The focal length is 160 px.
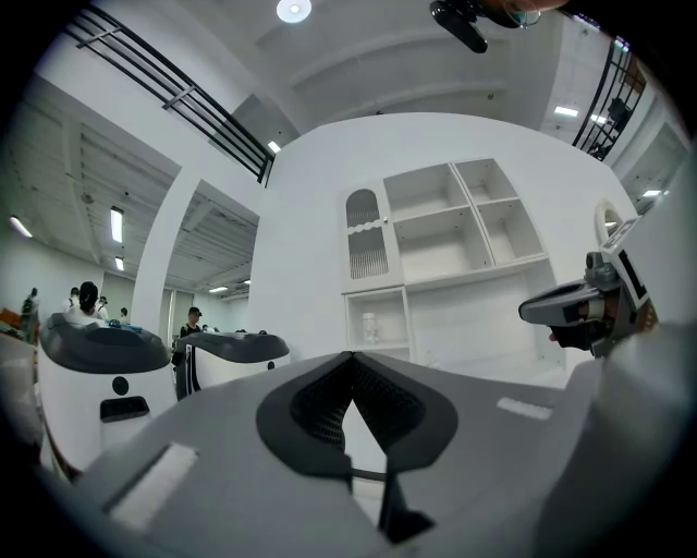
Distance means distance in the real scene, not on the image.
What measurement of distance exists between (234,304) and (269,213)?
465.7 cm

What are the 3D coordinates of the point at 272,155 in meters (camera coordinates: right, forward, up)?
(-1.204, 2.067, 1.887)

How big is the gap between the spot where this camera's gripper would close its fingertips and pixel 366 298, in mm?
709

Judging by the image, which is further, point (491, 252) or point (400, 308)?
point (400, 308)

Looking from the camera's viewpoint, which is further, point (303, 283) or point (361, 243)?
point (303, 283)

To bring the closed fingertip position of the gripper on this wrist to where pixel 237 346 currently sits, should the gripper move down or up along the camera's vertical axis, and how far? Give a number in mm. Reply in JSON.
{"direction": "down", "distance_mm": 265}

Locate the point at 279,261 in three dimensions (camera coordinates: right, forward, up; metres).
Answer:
(-0.610, 1.341, 0.135)

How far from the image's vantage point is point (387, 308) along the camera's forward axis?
2.993ft

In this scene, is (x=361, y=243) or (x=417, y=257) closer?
(x=361, y=243)

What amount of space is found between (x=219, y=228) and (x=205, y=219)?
0.264 meters

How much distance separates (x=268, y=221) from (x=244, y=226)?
889 mm

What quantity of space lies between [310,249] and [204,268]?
3.750 meters

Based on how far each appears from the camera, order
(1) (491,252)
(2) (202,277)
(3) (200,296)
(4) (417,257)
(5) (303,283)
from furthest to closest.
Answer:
(3) (200,296) → (2) (202,277) → (5) (303,283) → (4) (417,257) → (1) (491,252)

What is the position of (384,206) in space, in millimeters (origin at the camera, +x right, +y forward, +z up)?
(175, 784, 356)

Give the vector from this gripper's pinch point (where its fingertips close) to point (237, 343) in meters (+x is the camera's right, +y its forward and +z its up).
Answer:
(-0.529, 0.533, -0.258)

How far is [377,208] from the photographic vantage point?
0.800 meters

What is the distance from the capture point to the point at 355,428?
49.5 centimetres

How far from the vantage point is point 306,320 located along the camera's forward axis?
110.0cm

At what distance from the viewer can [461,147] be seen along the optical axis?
3.018 feet

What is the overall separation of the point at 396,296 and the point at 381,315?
0.147 m

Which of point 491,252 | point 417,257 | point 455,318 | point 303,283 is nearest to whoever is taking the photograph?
point 491,252

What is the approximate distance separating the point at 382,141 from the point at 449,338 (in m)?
1.631

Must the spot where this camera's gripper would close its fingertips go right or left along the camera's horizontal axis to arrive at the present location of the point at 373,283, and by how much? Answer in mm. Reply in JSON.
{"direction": "right", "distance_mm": 91}

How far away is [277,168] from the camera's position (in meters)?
1.834

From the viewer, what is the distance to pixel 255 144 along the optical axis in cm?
178.0

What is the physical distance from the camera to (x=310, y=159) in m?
1.558

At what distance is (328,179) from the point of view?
134.5 centimetres
